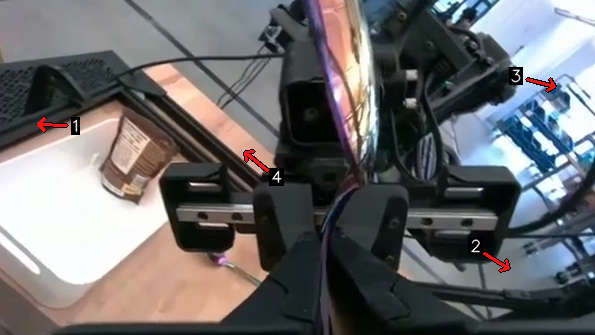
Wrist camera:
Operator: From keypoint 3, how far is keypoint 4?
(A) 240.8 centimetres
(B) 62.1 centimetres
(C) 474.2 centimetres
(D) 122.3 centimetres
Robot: C
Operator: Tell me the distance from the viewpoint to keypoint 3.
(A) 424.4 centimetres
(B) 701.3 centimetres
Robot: A
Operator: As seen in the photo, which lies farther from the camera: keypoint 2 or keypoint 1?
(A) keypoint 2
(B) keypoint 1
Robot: A
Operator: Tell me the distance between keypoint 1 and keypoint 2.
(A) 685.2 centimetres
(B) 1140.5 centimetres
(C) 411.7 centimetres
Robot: C
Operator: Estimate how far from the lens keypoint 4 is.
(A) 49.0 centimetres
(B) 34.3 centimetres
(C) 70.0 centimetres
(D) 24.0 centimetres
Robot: C
